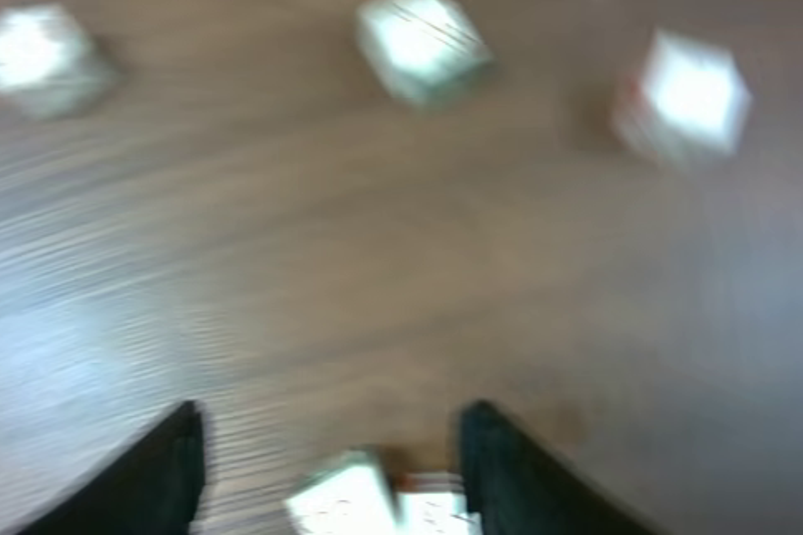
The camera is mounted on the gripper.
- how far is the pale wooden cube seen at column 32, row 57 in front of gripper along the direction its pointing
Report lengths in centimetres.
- 16.2 centimetres.
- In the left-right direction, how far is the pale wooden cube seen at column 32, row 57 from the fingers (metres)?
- 0.129 metres to the left.
